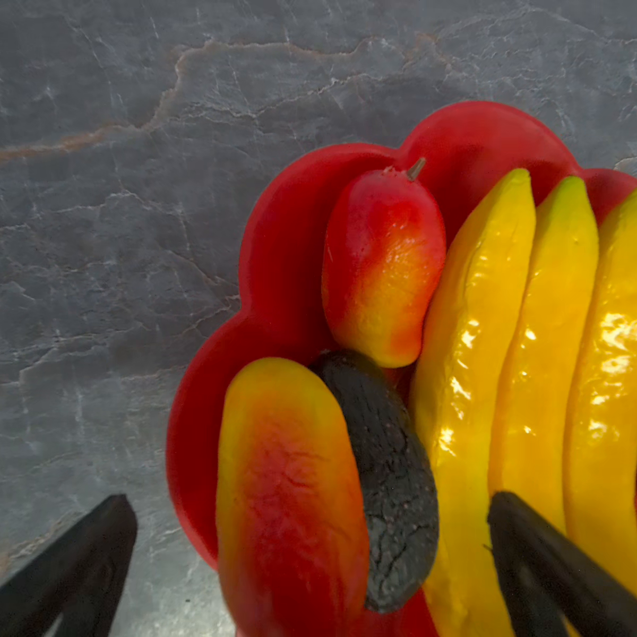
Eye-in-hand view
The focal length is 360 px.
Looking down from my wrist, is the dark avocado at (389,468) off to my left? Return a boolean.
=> False
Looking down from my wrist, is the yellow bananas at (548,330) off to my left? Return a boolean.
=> False
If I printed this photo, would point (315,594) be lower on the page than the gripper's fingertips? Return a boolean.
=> True
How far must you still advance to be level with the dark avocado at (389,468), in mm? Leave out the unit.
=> 31
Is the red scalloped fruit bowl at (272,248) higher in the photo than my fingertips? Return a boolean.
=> True
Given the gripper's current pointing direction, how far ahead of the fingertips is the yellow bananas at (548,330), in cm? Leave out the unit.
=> 6.6
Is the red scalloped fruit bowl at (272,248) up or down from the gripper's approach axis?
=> up
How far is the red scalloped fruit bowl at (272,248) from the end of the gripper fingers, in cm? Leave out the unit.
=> 8.6
